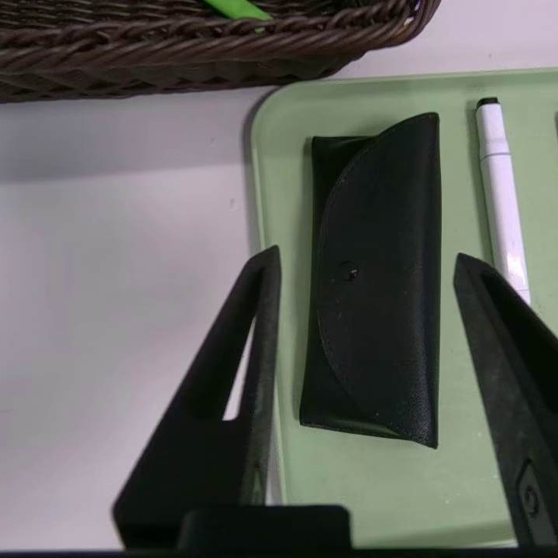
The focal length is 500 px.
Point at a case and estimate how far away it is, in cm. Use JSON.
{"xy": [377, 279], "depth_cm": 25.1}
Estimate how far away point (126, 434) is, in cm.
27.0
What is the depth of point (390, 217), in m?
0.256
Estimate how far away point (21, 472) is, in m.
0.264
